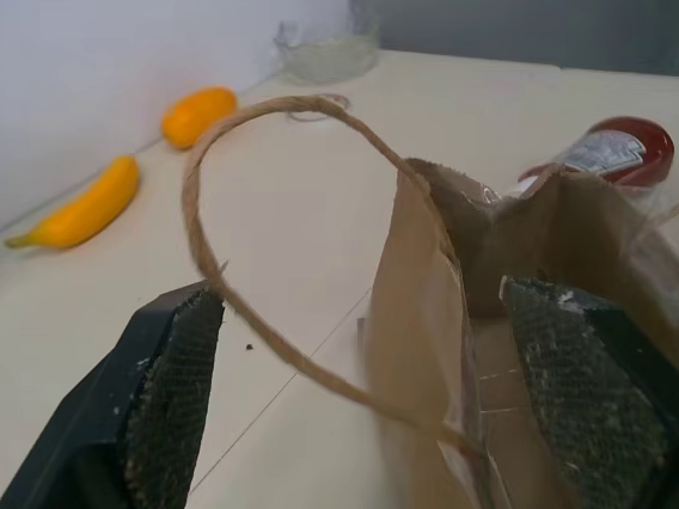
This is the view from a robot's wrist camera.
**Between point (613,165) and point (594,394), what's closest to the camera?**
point (594,394)

**Report the point-to-point distance between point (568,367) and point (599,468). Measure in centimeters.**
1.6

**If I'm looking through this camera, how far away is point (178,311) (centimeters)?**
7.8

**Work out how far point (121,378) is from the camera's viewpoint. Measure in centimeters.**
6.3

**From this vantage point, how far off is point (307,65) (centimeters)?**
67.1

**How far back from the lens is point (568,367) (centimeters)?**
7.9

**Report the depth value at point (599,468). Measure in centimeters.**
7.1

